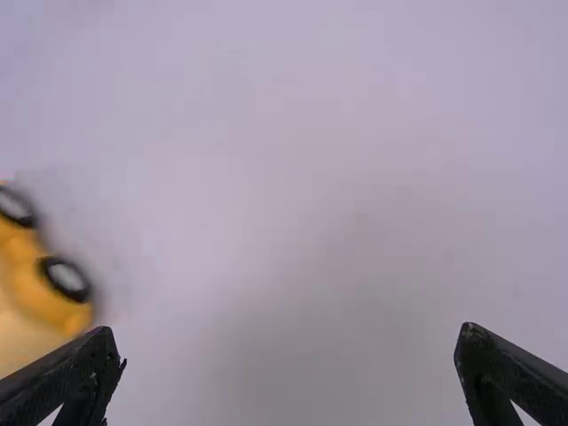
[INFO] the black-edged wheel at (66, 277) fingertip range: 12.0 cm
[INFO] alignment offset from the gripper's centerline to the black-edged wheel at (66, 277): 10.2 cm to the left, 2.1 cm down
